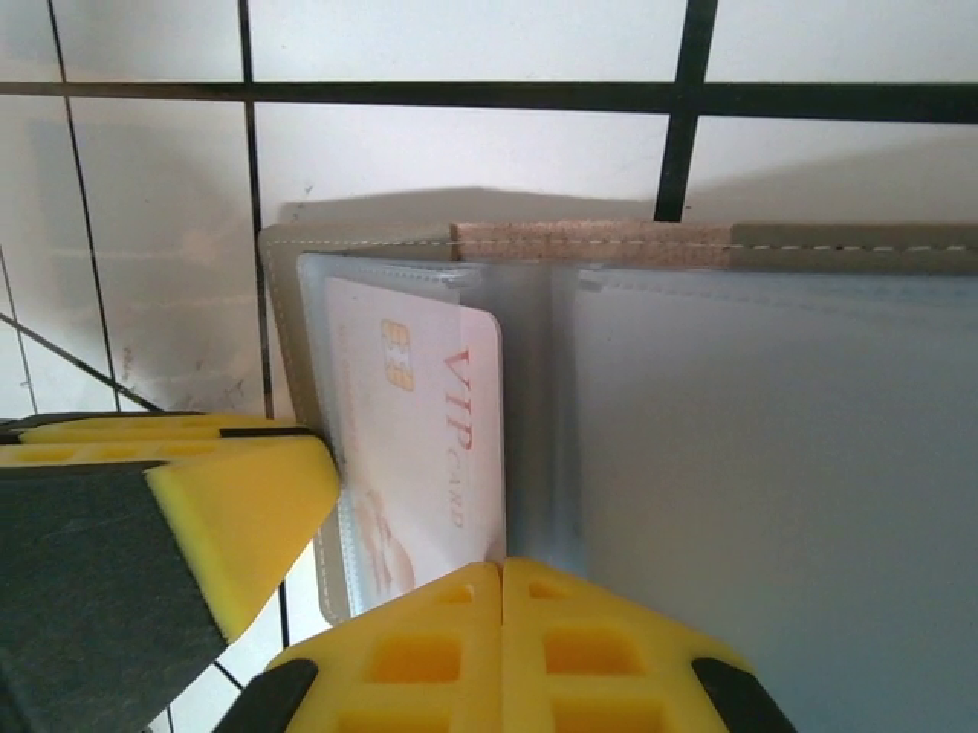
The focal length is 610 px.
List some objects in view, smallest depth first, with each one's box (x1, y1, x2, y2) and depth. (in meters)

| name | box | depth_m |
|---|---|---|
| beige card holder | [260, 221, 978, 625] | 0.067 |
| pink VIP card | [325, 278, 504, 612] | 0.109 |

